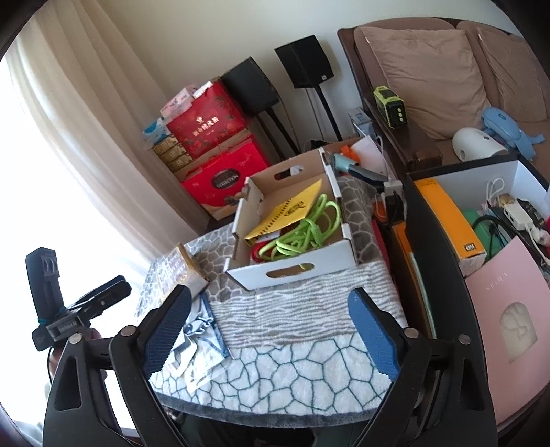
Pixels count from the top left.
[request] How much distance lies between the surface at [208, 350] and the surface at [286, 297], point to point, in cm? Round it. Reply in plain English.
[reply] Straight line: 15 cm.
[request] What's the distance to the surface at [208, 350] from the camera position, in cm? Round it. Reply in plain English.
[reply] Around 29 cm.
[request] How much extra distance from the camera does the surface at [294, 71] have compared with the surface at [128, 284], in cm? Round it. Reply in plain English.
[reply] About 52 cm.
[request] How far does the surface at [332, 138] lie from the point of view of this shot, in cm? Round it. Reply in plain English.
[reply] About 103 cm.
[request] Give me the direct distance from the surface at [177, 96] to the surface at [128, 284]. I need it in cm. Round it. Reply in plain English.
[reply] 76 cm or so.
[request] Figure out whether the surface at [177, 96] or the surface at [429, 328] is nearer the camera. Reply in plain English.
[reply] That's the surface at [429, 328].
